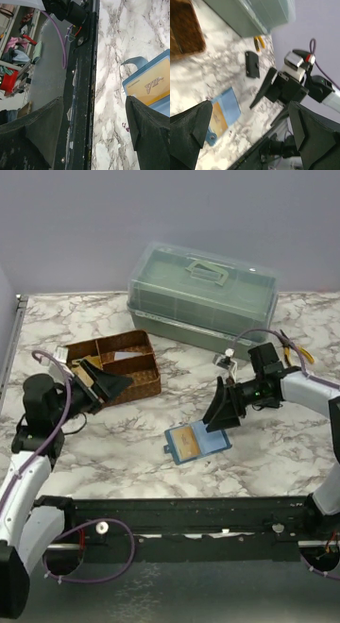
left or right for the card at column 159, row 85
right

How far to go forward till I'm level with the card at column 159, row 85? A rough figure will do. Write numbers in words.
fifty-four millimetres

